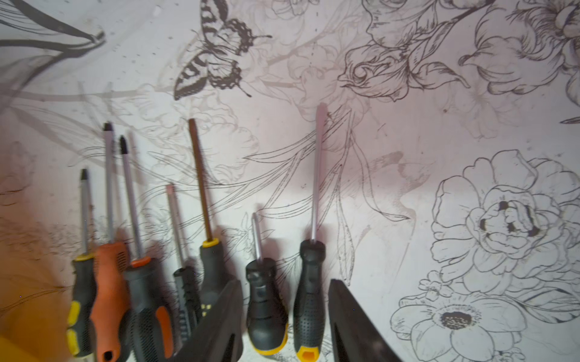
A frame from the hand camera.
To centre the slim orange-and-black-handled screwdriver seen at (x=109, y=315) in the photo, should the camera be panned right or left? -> left
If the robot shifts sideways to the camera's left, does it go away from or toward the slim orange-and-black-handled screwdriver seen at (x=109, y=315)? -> toward
